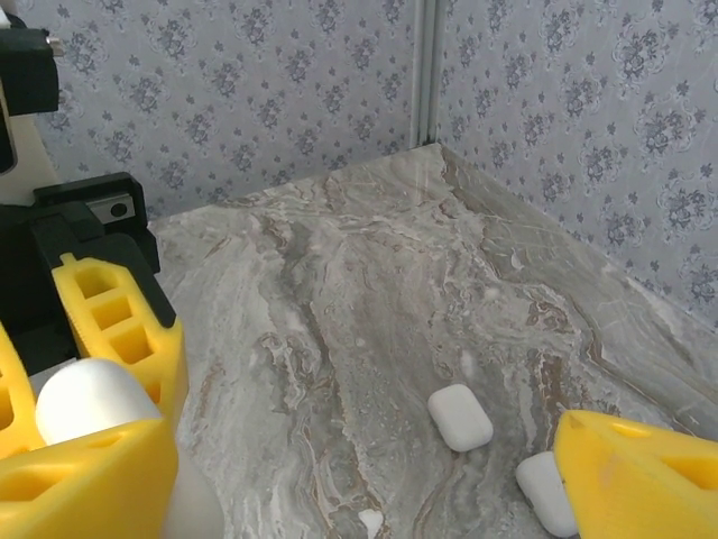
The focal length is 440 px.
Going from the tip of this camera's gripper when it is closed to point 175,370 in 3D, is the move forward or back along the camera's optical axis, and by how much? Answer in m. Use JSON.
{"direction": "forward", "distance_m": 0.029}

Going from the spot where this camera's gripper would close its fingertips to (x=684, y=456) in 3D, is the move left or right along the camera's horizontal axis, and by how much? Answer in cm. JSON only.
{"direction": "right", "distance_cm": 5.2}

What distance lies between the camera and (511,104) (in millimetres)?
654

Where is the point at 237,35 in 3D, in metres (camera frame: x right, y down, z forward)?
(-0.179, -0.337, 0.627)

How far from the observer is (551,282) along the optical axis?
53.4 centimetres

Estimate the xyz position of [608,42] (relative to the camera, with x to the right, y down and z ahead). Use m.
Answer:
(0.280, -0.257, 0.491)

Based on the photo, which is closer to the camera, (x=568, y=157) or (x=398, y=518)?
(x=398, y=518)

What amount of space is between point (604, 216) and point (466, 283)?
0.210 metres

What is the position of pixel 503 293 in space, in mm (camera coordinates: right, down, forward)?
(170, 30, 524)

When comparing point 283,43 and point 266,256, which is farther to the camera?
point 283,43

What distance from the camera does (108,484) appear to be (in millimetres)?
72

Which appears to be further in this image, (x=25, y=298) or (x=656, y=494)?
(x=25, y=298)

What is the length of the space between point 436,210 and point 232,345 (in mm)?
353

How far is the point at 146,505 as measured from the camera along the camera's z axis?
0.084m

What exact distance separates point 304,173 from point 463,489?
608 millimetres

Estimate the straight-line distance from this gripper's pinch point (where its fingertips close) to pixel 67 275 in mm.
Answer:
100

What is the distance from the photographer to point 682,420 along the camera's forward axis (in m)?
0.395

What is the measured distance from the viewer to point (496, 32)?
634mm

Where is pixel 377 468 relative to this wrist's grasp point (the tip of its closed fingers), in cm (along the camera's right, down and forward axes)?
(1.3, 13.6, 28.1)

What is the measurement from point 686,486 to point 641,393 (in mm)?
429

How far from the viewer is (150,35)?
57.9cm

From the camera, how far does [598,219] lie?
0.577 m

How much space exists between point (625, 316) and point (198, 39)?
0.656 metres

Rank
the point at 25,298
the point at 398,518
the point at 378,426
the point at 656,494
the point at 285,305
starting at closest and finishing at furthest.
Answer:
the point at 656,494
the point at 25,298
the point at 398,518
the point at 378,426
the point at 285,305

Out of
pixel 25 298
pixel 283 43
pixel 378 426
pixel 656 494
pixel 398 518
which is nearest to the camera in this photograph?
pixel 656 494

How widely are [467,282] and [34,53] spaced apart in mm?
484

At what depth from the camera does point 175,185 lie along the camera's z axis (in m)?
0.715
